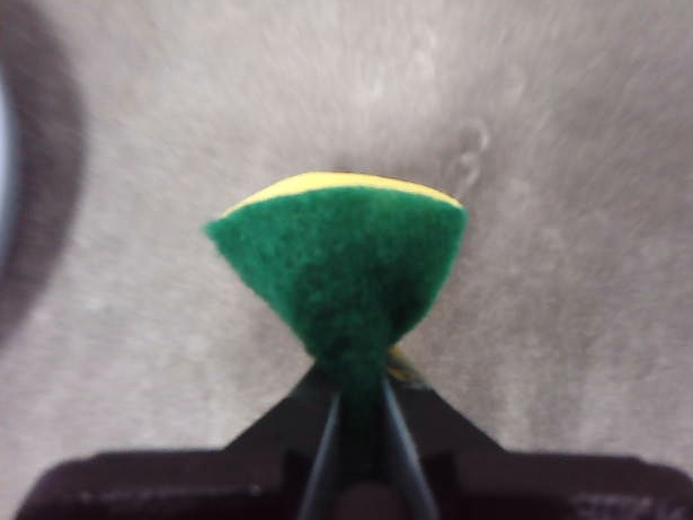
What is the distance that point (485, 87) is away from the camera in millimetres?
174

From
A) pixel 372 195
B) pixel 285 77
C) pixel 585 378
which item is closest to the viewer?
pixel 372 195

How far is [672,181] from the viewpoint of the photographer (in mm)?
164

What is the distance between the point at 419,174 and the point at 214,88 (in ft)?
0.26

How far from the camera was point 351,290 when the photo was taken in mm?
109

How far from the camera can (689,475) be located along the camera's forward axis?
0.15 meters

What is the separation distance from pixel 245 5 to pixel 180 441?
0.15 metres

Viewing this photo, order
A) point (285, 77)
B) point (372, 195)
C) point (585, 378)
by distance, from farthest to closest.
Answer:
point (285, 77), point (585, 378), point (372, 195)

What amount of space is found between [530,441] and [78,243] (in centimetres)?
16.6

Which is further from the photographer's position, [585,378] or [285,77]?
[285,77]

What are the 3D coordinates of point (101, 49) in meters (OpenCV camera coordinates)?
(-0.091, -0.078, 0.191)

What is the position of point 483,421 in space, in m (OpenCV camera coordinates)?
(0.043, 0.051, 0.159)

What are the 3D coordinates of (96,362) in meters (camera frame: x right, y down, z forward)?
(-0.085, 0.035, 0.177)

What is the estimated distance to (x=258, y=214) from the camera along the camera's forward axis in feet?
0.37

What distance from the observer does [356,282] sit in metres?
0.11

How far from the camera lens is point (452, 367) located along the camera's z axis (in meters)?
0.16

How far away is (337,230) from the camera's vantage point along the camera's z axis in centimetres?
10.9

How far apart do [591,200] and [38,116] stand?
19.8 cm

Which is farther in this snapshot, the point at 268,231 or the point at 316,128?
the point at 316,128

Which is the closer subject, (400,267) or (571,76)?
(400,267)

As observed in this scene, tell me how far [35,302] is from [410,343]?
0.13 m

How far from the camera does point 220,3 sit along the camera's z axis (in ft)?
0.62

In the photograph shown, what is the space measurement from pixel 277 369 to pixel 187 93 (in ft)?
0.34
